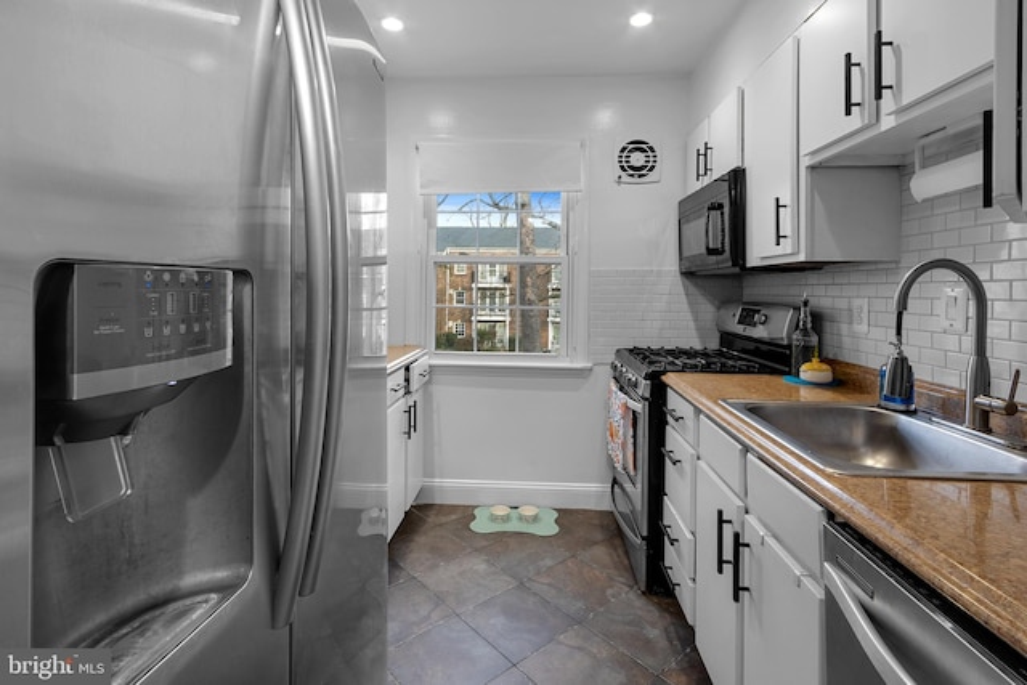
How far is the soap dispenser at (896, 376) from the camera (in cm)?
158.9
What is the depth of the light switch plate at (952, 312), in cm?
160.1
